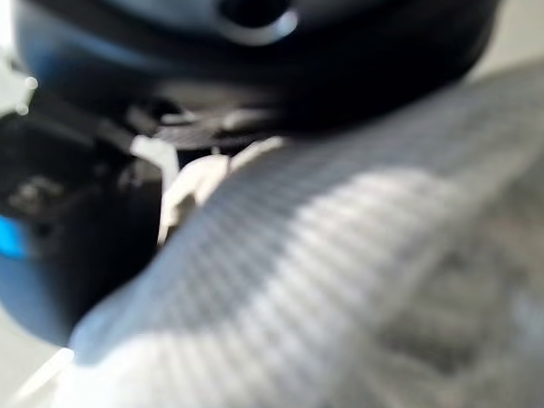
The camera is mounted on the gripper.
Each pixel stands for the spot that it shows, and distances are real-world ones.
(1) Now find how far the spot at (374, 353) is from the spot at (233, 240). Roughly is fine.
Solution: Looks like 3 cm.
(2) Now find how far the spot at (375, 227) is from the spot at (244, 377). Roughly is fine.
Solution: Looks like 3 cm.
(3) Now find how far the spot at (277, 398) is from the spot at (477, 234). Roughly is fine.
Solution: Looks like 5 cm.
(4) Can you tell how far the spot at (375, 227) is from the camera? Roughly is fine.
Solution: It's about 5 cm away.
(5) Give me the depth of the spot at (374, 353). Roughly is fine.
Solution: It's roughly 5 cm from the lens.
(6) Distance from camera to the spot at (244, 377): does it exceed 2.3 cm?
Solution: Yes
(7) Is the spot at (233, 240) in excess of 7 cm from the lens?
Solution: No
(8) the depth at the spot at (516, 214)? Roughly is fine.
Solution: Looks like 5 cm.
